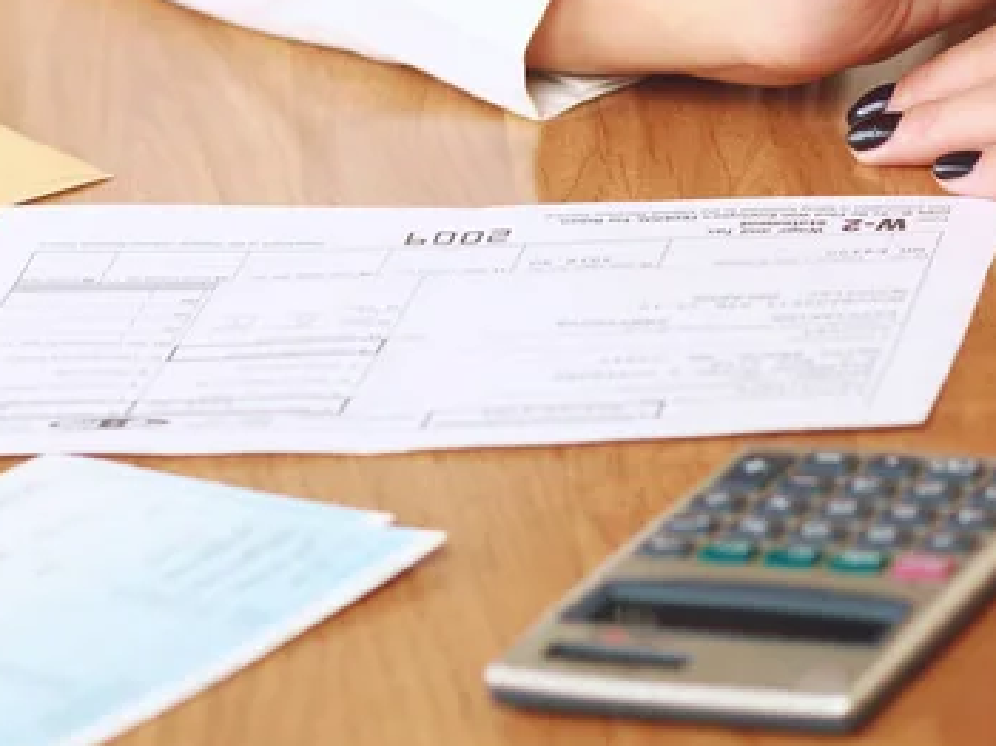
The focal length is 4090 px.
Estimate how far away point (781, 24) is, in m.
0.99
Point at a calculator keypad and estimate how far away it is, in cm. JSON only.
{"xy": [849, 513], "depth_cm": 75.3}
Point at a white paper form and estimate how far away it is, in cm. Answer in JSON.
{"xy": [433, 326], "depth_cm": 87.6}
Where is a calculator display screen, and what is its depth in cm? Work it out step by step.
Pixel: (744, 610)
Opposite edges: (567, 613), (900, 619)
Apparent span = √((900 − 567)² + (619 − 613)²) = 333 px
True span ≈ 5.9 cm
Depth = focal length × true span / apparent span = 4090 × 5.9 / 333 = 72.5 cm
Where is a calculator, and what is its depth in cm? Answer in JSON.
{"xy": [792, 590], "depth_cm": 72.5}
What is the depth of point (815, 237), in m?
0.91
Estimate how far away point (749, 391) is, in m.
0.83
